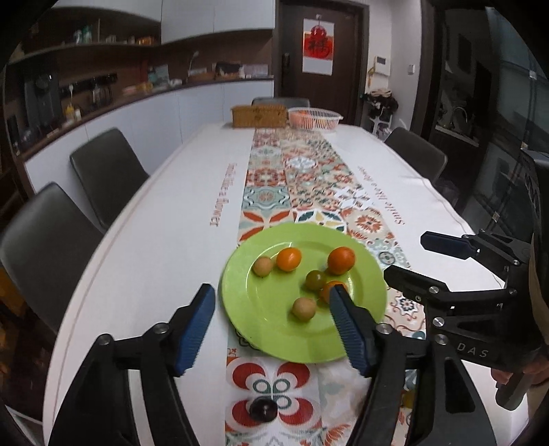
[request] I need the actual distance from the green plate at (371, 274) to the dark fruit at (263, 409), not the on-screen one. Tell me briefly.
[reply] Around 0.221 m.
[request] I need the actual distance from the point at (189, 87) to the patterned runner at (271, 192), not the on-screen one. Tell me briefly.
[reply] Around 1.728 m.
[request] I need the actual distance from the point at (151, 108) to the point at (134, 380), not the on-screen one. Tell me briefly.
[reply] Around 1.581 m.
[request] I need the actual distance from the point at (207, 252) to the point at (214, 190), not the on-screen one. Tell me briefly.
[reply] Around 0.191 m.
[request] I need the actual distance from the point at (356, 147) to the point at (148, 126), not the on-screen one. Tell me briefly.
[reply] Around 1.294 m.
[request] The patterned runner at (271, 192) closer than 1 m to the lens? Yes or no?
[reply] Yes
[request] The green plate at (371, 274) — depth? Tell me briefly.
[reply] Somewhere near 0.271 m.
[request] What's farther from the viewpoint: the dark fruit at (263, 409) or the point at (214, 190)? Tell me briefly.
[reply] The point at (214, 190).
